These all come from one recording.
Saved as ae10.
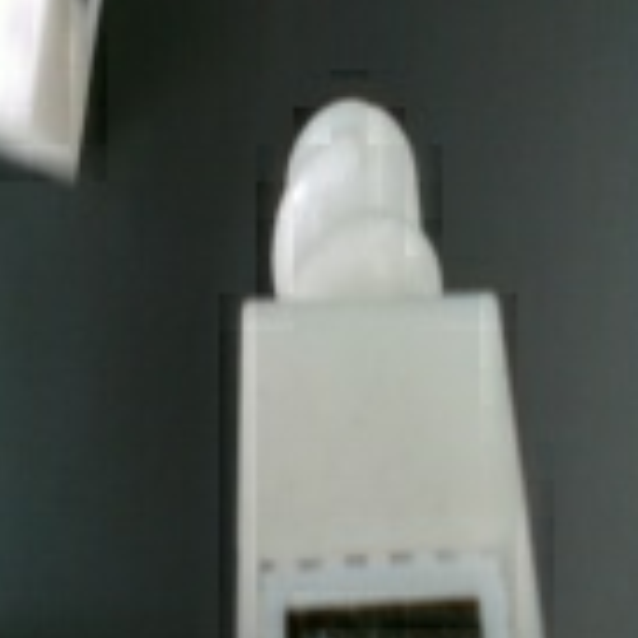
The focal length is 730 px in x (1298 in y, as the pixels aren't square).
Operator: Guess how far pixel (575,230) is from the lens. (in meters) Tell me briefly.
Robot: The camera's distance to pixel (575,230) comes out to 0.175 metres.
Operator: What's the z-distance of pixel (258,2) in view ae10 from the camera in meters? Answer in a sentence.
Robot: Seen from the camera, pixel (258,2) in view ae10 lies at a depth of 0.174 metres.
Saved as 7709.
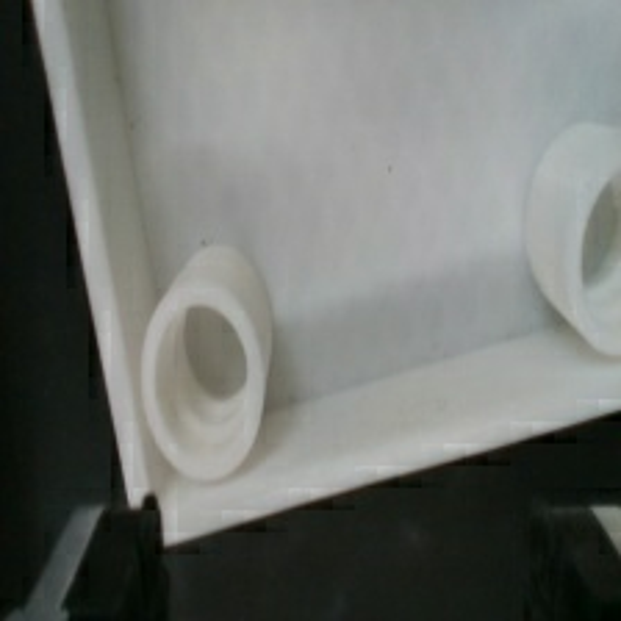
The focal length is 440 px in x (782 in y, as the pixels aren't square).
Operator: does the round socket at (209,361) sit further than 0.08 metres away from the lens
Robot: yes
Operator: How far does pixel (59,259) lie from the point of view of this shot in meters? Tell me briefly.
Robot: The camera's distance to pixel (59,259) comes out to 0.139 metres.
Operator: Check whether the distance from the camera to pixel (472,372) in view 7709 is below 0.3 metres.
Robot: yes
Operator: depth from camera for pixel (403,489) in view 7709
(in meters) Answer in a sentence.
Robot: The distance between the lens and pixel (403,489) in view 7709 is 0.155 metres.
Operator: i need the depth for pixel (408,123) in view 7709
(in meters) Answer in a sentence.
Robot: Looking through the camera, pixel (408,123) in view 7709 is about 0.130 metres away.
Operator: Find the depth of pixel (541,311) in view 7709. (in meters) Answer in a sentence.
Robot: In camera coordinates, pixel (541,311) in view 7709 has a depth of 0.139 metres.
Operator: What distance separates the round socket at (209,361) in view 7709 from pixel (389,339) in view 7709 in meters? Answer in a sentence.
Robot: A string stretched from the round socket at (209,361) in view 7709 to pixel (389,339) in view 7709 would measure 0.057 metres.
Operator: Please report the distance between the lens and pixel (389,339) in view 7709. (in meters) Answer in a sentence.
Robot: From where the picture was taken, pixel (389,339) in view 7709 is about 0.140 metres away.
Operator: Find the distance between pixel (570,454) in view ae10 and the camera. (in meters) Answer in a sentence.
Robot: Measured from the camera, pixel (570,454) in view ae10 is 0.174 metres away.
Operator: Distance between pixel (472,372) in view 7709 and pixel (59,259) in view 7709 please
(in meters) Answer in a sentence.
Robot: The segment joining pixel (472,372) in view 7709 and pixel (59,259) in view 7709 has a length of 0.130 metres.
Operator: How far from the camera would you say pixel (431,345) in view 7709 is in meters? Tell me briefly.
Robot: The depth of pixel (431,345) in view 7709 is 0.140 metres.
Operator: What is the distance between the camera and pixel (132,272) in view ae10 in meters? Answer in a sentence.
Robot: The camera's distance to pixel (132,272) in view ae10 comes out to 0.171 metres.
